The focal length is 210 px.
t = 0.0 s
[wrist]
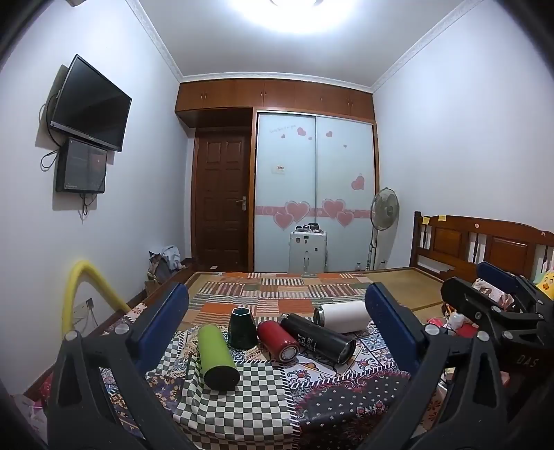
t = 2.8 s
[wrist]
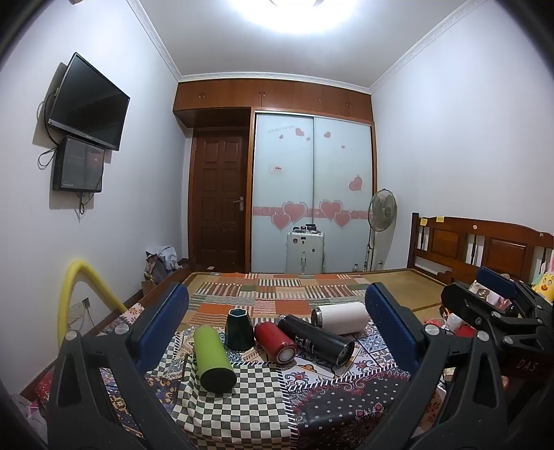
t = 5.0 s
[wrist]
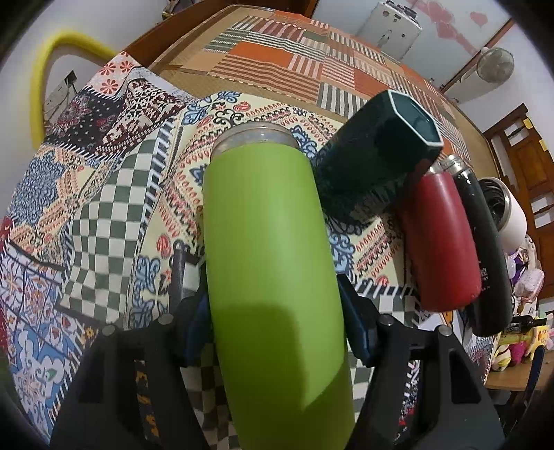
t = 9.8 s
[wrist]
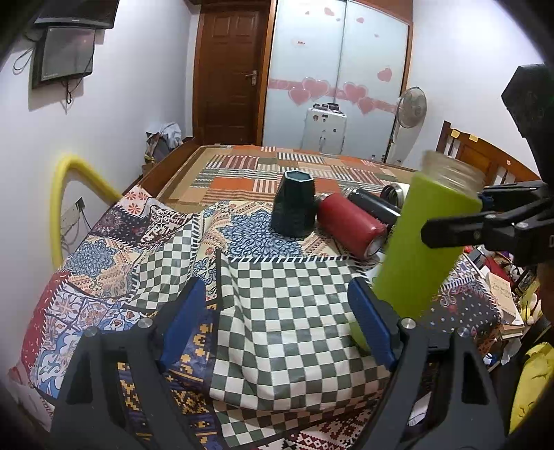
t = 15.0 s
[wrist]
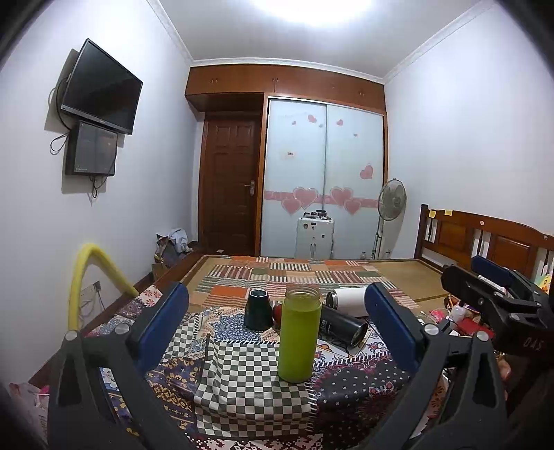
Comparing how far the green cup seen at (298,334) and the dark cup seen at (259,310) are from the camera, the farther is the dark cup.
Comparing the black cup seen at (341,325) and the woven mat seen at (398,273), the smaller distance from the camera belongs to the black cup.
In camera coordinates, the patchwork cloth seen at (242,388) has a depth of two hundred seventy-four millimetres.
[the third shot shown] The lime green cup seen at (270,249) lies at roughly seventy-eight millimetres from the camera.
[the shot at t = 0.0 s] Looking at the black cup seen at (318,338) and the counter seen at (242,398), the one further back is the black cup.
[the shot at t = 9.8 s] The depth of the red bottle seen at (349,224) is two hundred eighty-four millimetres.
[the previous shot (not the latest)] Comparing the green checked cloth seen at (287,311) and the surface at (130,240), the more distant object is the surface at (130,240).
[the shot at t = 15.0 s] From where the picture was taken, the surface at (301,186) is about two thousand three hundred ninety-four millimetres away.
